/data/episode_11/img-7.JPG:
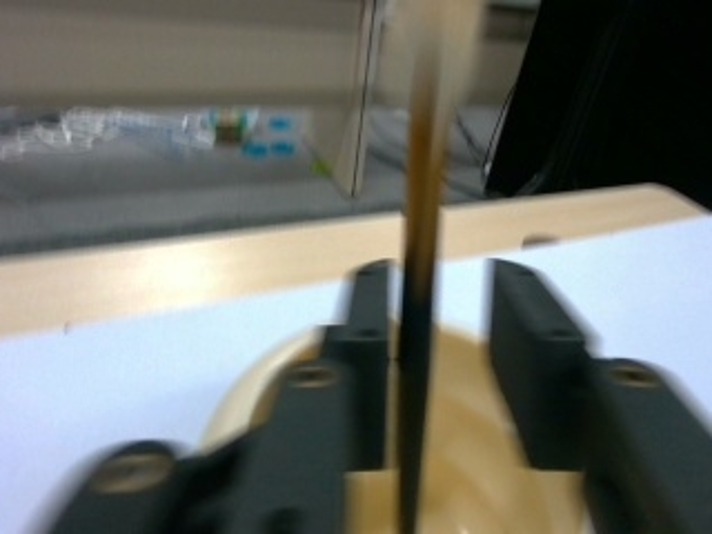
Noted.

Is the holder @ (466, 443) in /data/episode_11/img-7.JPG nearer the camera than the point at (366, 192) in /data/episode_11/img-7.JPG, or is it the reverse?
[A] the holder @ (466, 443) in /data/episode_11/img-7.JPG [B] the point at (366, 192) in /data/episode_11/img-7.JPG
[A] the holder @ (466, 443) in /data/episode_11/img-7.JPG
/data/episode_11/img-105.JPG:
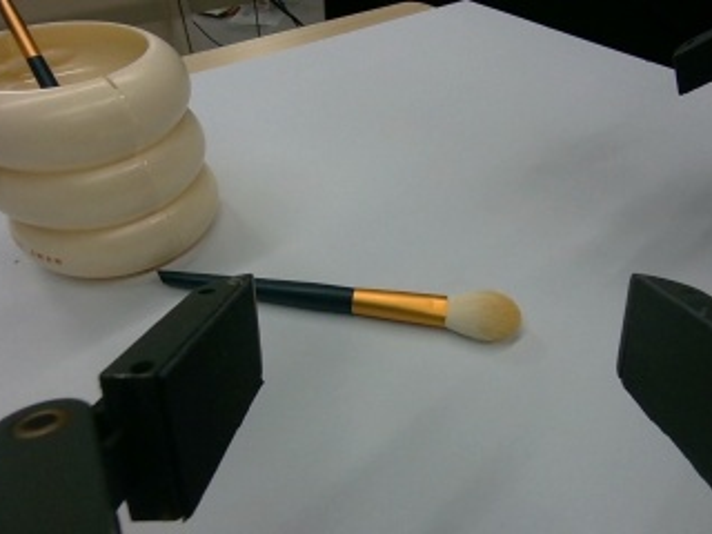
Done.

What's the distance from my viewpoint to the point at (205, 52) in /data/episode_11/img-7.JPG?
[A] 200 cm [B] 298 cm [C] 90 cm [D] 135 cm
[D] 135 cm
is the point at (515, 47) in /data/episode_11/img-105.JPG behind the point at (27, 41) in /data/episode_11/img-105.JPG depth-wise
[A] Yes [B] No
[A] Yes
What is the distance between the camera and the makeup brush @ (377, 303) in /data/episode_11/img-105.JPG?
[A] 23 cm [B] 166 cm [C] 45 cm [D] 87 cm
[A] 23 cm
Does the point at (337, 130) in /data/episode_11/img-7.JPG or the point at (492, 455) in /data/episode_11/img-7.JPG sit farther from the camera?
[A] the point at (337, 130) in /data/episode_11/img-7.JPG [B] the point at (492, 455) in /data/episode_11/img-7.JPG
[A] the point at (337, 130) in /data/episode_11/img-7.JPG
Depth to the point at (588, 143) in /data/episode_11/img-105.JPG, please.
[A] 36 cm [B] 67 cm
[A] 36 cm
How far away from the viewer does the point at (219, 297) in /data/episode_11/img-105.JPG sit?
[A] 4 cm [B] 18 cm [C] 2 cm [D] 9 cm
[D] 9 cm
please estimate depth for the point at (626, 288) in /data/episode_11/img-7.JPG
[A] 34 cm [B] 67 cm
[A] 34 cm
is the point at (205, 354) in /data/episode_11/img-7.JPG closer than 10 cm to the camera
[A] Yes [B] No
[B] No
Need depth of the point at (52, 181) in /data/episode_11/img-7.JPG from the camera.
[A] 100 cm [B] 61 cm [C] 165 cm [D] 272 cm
[C] 165 cm
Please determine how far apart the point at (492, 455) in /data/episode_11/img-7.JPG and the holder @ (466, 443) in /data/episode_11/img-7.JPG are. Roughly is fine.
1 cm.
